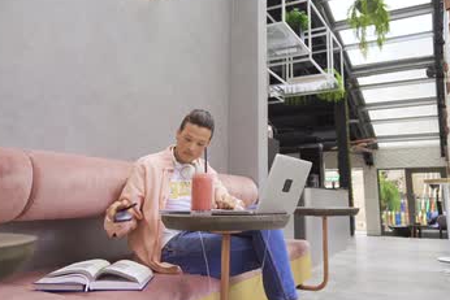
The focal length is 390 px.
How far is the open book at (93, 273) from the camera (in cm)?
127.6
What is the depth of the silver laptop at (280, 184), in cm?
143.4
